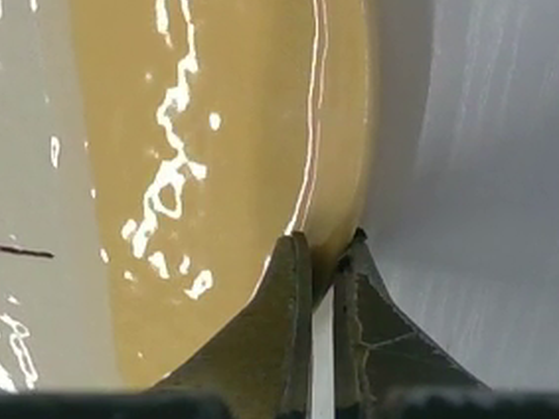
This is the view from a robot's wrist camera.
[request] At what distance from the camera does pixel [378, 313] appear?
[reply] 0.104 meters.
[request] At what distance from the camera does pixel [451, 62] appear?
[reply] 0.135 meters.
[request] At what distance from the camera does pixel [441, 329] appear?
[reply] 0.156 meters.
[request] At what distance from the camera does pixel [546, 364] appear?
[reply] 0.151 meters.
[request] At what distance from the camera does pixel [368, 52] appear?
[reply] 0.130 meters.
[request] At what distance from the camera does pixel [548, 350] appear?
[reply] 0.150 meters.
